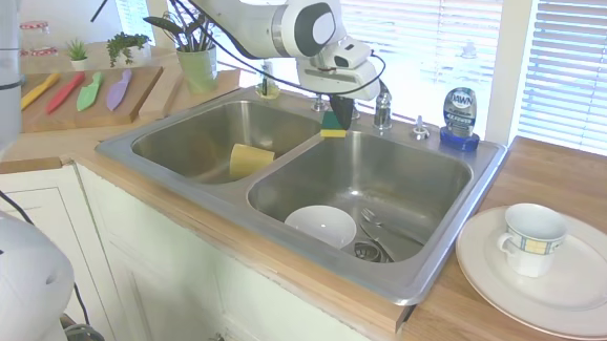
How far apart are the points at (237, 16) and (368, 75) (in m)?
0.258
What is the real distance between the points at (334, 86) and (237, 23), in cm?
23.6
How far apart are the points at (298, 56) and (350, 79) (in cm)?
14.0
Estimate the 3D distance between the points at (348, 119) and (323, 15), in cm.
27.1
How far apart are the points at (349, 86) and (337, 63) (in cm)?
6.0
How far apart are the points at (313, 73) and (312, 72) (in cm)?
0.3
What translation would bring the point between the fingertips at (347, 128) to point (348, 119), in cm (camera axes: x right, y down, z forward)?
0.2, -2.1, -2.6
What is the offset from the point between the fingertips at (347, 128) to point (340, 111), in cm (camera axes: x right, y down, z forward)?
-1.5, -3.7, -3.7
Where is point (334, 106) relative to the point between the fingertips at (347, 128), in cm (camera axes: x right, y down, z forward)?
-2.8, -4.8, -3.2
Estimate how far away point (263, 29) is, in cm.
69.8
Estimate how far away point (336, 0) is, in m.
0.750
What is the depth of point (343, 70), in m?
0.785
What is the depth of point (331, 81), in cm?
84.3
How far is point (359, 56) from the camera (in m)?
0.769
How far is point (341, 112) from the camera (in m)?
0.888
